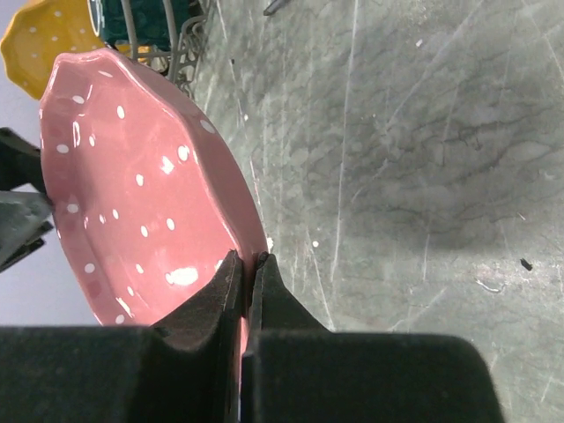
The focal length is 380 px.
1. Now find how far pixel <248, 274> is from pixel <308, 112>.
a: 0.198 metres
b: 0.295 metres
a
2. Now find how far pixel <166, 201> is from pixel <119, 108>.
a: 0.053 metres
b: 0.030 metres
c: 0.091 metres
d: 0.017 metres
a
3. Now find how far pixel <552, 235> is from pixel <119, 281>.
a: 0.241 metres
b: 0.170 metres
a
4. Looking at this photo, what's the depth of pixel <308, 112>?
a: 0.439 metres
b: 0.286 metres
b
5. Give the depth of pixel <119, 281> relative to the camera.
a: 0.249 metres
b: 0.146 metres
a
6. Depth estimate for pixel <166, 181>, please.
a: 0.590 metres
b: 0.177 metres
c: 1.076 metres
d: 0.323 metres
b
7. Please report the distance between the lens and pixel <166, 201>.
a: 0.182 metres
b: 0.122 metres
a
